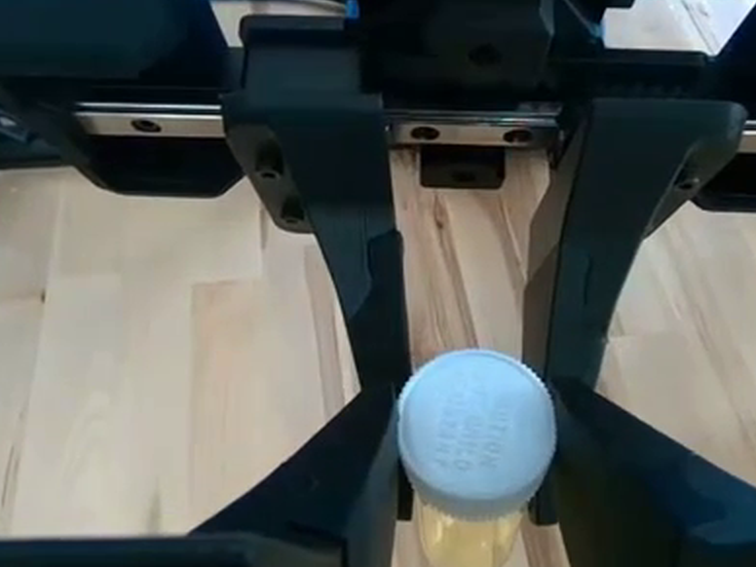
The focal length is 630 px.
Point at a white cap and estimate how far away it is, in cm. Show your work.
Pixel: (474, 400)
Endpoints: (476, 349), (476, 519)
Size in the image = 519 - 349 = 170 px
Real size ≈ 2.6 cm
Distance from the camera = focal length * real size / size in the image = 630 * 2.6 / 170 = 9.6 cm
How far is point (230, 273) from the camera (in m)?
0.406
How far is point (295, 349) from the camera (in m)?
0.384
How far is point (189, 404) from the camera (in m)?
0.360
